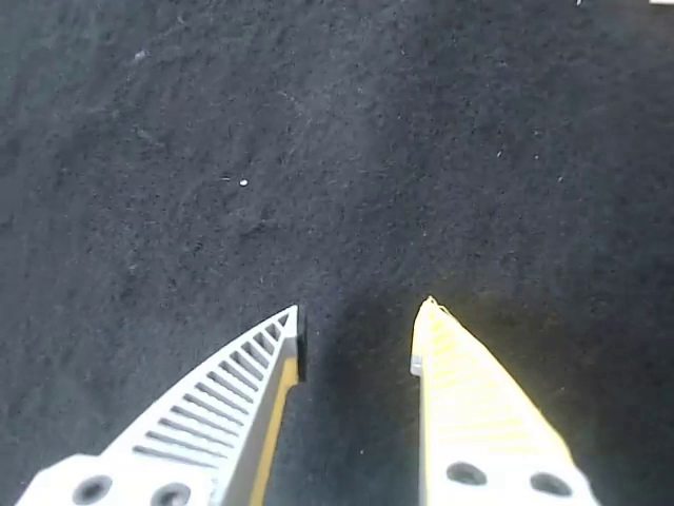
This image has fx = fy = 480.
(1) Can you tell how far the surface at 276,409 is from the camera? Use a full sentence.
Solution: The surface at 276,409 has a depth from the camera of 105 millimeters.
(2) Please compute the straight-line distance between the surface at 163,270 and the surface at 322,329. Use a full sentence.
Solution: A straight line from the surface at 163,270 to the surface at 322,329 would be 57 millimeters long.
(3) Please tell me the depth of the surface at 322,329 as seen from the camera. Use a full sentence.
Solution: The surface at 322,329 has a depth from the camera of 145 millimeters.
(4) Work out how far the surface at 225,239 is from the camera's viewpoint. Use a full sentence.
Solution: The depth of the surface at 225,239 is 155 millimeters.
(5) Which of these is closer to the viewer: the surface at 424,199 or the surface at 291,354? Use a full sentence.
Solution: Comparing the surface at 424,199 with the surface at 291,354, the nearer to the camera is the surface at 291,354.
(6) Give me the direct distance from the surface at 225,239 to the surface at 276,409. Use a full sentence.
Solution: The distance of the surface at 225,239 from the surface at 276,409 is about 66 millimeters.
(7) Find the depth of the surface at 163,270. Use a full sentence.
Solution: The camera is separated from the surface at 163,270 by 159 millimeters.
(8) Looking at this photo, what's the depth of the surface at 240,76? Use a full sentence.
Solution: The estimated depth of the surface at 240,76 from the camera is 161 millimeters.
